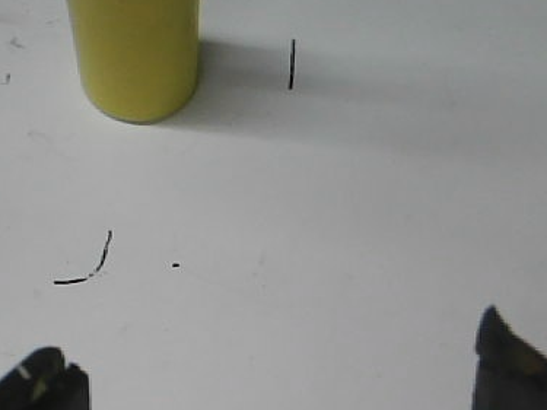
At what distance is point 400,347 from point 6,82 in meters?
0.25

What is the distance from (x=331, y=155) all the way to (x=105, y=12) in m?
0.15

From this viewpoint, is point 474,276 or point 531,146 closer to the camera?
point 474,276

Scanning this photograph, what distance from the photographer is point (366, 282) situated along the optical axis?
0.36 m

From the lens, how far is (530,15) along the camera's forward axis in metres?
0.47

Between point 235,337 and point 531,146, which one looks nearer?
point 235,337

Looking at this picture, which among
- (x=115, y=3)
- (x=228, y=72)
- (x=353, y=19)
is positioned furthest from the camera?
(x=353, y=19)

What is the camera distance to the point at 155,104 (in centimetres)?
37.7

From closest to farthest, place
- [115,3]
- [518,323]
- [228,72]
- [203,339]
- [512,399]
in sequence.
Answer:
[512,399], [115,3], [203,339], [518,323], [228,72]

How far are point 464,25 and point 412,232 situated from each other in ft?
0.52

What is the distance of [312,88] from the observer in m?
0.42

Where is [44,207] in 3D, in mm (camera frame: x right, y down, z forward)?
(-114, 1, 357)

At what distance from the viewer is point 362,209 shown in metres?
0.38

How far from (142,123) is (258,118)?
0.07 metres

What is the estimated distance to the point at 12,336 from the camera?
0.32 meters

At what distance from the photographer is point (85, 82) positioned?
0.38 meters

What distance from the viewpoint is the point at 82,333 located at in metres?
0.33

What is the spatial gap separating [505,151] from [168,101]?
193mm

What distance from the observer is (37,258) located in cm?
34.4

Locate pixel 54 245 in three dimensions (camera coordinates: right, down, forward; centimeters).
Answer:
(-10.6, 2.0, 34.8)

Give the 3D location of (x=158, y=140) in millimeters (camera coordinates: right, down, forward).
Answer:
(-62, -35, 386)

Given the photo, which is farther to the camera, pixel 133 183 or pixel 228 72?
pixel 228 72

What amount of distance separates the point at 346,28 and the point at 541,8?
0.14 m
